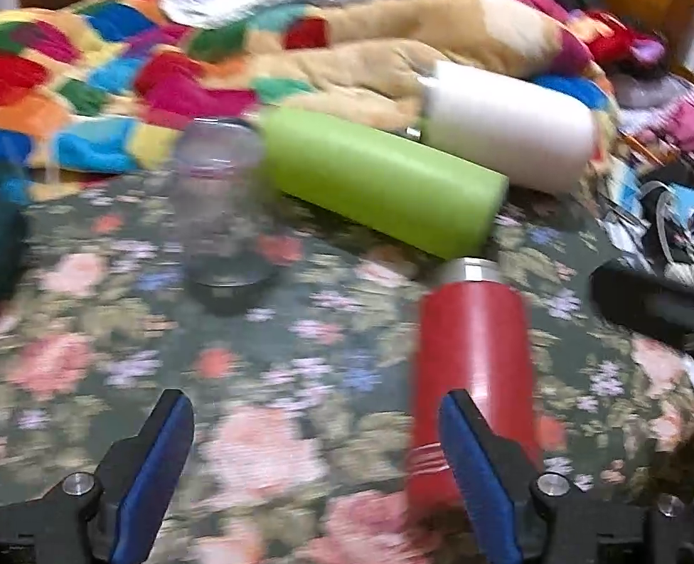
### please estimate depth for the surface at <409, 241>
10.6 inches

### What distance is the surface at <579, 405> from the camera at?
9.1 inches

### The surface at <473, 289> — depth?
8.0 inches

